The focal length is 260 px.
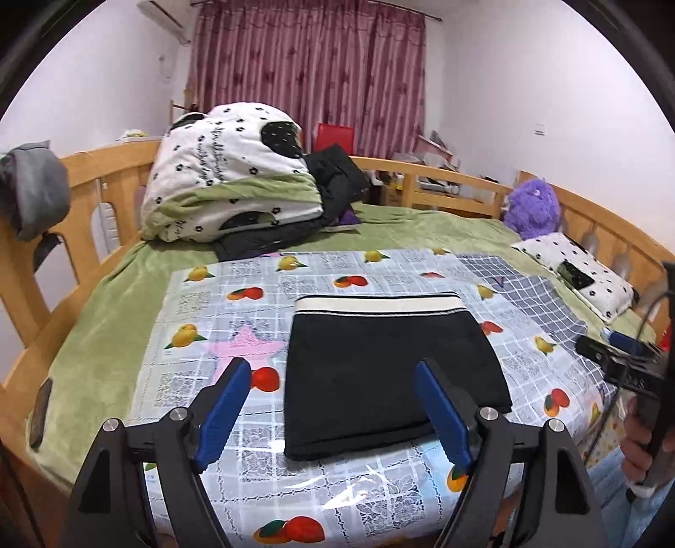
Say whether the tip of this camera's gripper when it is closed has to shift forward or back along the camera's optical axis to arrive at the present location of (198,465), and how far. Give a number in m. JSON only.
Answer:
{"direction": "back", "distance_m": 0.075}

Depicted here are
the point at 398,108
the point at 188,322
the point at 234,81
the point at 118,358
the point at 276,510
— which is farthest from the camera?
the point at 398,108

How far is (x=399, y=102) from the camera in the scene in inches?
80.78

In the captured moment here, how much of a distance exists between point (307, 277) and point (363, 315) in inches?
9.33

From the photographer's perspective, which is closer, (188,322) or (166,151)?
(188,322)

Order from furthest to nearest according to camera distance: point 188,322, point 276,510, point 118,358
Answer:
point 188,322 → point 118,358 → point 276,510

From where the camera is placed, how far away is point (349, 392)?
32.5 centimetres

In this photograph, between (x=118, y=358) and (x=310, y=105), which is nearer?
(x=118, y=358)

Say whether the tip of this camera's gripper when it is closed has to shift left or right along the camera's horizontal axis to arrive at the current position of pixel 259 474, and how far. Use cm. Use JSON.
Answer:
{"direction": "left", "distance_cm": 8.6}

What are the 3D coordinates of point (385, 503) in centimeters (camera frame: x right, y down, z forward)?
(6.1, 24.5, 22.3)

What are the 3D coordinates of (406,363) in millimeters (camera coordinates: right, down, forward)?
(109, 105, 366)

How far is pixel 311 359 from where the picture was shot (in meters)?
0.374

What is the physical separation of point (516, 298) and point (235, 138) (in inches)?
37.55

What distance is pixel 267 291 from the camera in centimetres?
57.3

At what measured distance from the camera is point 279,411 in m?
0.327

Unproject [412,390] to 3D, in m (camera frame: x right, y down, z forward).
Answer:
(0.108, 0.133, 0.324)

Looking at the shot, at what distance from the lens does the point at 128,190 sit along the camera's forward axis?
636mm

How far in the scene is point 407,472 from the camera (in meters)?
0.256

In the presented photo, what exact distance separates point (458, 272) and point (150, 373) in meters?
0.816

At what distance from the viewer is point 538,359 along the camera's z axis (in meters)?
0.413

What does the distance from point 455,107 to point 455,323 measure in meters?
2.567

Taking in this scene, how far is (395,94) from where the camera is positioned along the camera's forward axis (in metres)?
1.992

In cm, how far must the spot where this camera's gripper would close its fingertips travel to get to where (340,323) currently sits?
30.0

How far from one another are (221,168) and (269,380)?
0.625m

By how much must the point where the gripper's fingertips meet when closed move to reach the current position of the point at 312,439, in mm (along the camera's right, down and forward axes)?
(-22, 129, 127)

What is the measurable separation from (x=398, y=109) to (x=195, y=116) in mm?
2149
